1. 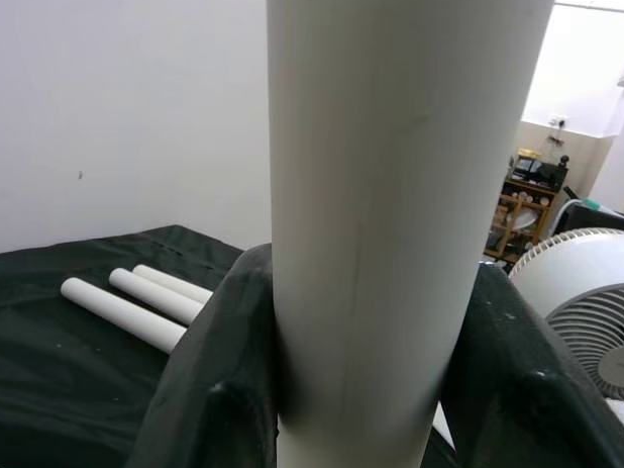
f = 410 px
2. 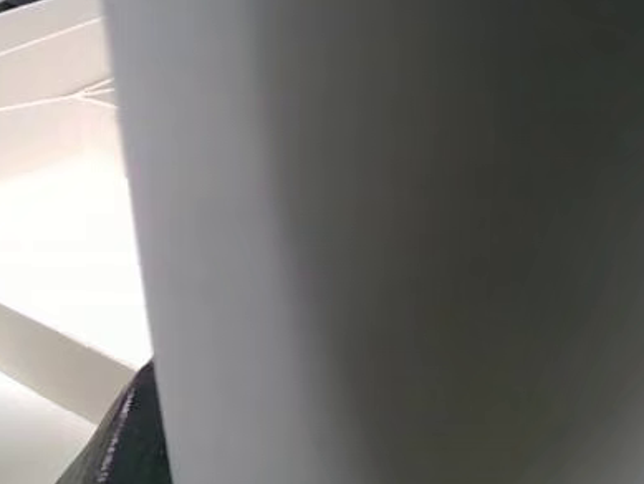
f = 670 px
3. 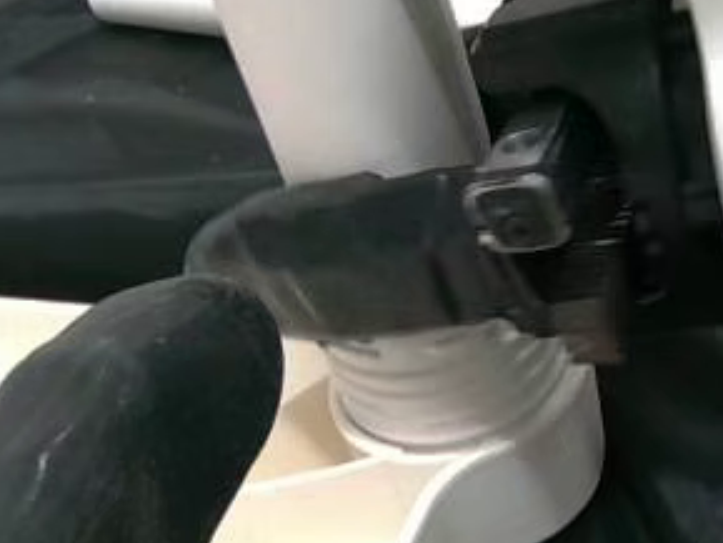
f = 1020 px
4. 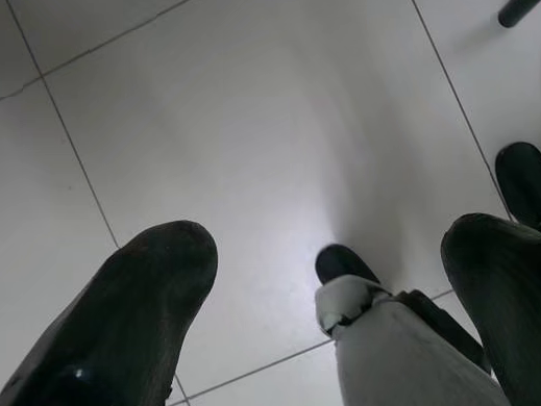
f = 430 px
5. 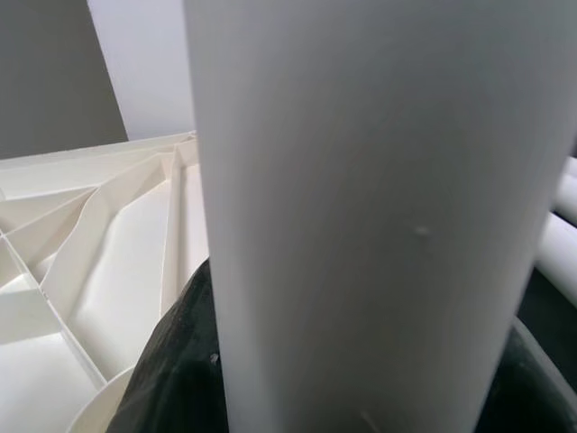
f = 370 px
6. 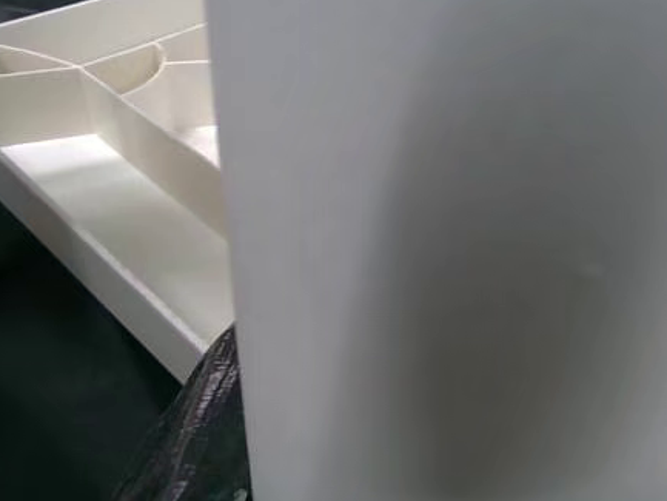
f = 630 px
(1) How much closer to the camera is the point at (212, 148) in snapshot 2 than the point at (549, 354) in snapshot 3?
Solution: 0.138 metres
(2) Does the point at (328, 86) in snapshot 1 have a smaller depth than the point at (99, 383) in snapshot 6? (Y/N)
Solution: Y
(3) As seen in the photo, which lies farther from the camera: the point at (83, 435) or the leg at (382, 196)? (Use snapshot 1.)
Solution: the point at (83, 435)
